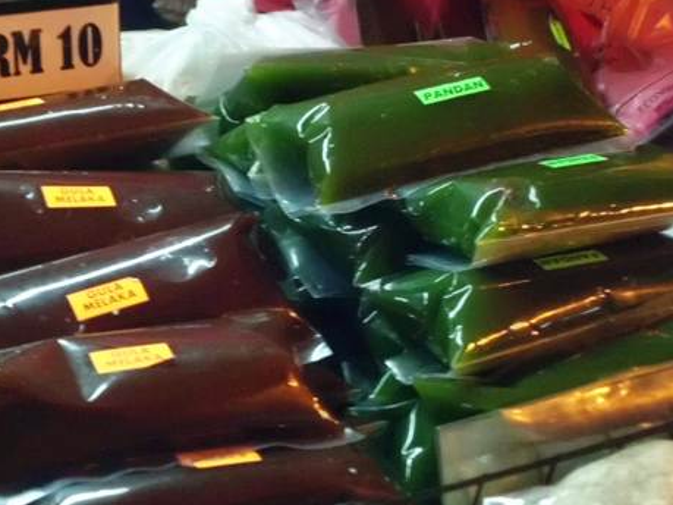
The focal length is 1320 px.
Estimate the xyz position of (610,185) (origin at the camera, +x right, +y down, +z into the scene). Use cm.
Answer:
(15, -4, 72)

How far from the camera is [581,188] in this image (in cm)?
71

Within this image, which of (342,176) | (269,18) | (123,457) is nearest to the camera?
(123,457)

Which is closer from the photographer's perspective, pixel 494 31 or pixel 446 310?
pixel 446 310

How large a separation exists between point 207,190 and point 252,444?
0.21 metres

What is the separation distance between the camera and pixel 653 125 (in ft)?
3.58

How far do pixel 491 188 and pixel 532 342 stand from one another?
0.09 metres

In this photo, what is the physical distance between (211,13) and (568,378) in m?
0.47

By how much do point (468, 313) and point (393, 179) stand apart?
0.10 meters

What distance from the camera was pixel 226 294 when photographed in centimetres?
71

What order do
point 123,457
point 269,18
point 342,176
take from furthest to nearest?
point 269,18 > point 342,176 > point 123,457

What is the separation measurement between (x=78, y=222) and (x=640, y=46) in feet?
2.02

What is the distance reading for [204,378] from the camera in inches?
24.8

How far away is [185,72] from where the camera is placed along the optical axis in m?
0.97

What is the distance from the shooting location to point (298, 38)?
100 centimetres

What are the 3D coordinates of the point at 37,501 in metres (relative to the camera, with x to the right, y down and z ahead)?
(-0.14, 0.11, 0.59)

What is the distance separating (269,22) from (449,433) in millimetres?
485

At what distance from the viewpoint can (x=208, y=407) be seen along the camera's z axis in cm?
62

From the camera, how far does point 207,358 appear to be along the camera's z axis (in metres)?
0.64

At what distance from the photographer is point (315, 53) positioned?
0.85 meters

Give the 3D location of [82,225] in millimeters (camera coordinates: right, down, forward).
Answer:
(-143, -15, 741)

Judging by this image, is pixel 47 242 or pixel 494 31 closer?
pixel 47 242

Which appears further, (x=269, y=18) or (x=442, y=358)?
(x=269, y=18)
